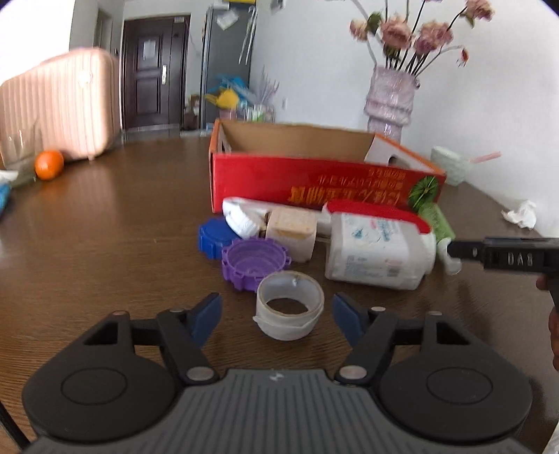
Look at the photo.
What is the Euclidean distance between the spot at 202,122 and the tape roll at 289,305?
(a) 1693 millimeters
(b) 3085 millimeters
b
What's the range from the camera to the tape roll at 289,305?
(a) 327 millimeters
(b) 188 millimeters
b
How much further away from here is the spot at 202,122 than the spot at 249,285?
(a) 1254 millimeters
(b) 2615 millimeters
b
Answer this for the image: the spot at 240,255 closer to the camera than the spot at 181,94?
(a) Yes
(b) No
a
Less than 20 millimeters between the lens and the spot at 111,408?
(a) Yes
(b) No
b
